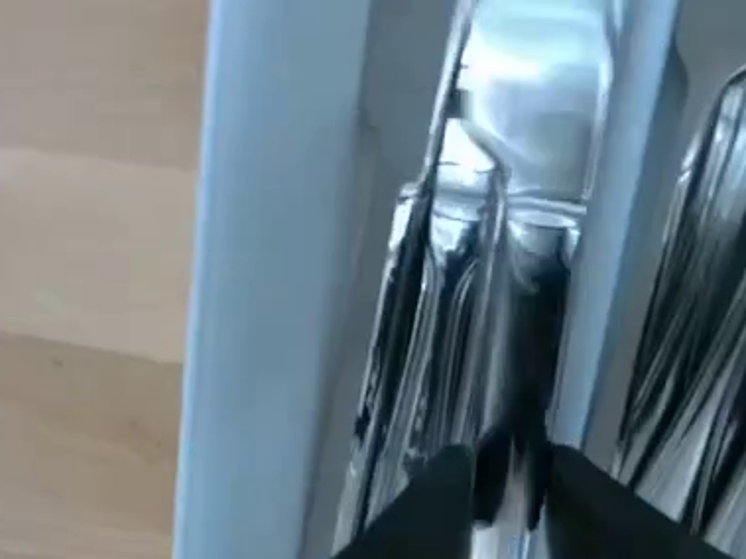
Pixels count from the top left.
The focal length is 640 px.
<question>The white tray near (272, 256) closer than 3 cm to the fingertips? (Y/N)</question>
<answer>N.</answer>
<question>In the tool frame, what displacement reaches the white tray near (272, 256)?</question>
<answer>4.1 cm left, 3.3 cm up, 1.6 cm forward.</answer>
